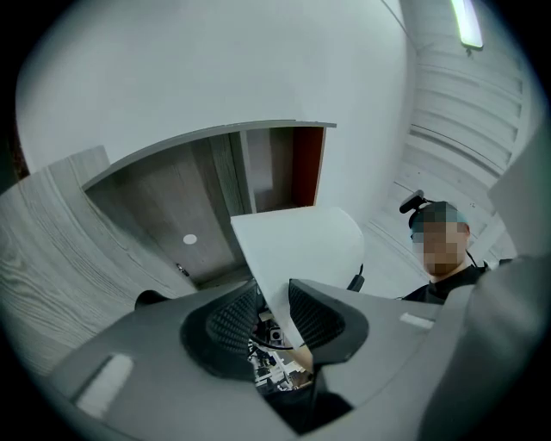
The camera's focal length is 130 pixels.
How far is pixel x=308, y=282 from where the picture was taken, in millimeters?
101 mm
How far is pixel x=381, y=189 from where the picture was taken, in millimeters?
1061 mm
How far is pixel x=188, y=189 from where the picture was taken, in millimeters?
328 mm
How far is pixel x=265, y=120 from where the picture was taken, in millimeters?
324 mm
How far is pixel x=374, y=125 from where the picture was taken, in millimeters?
543 mm
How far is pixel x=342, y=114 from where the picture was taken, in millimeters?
425 mm
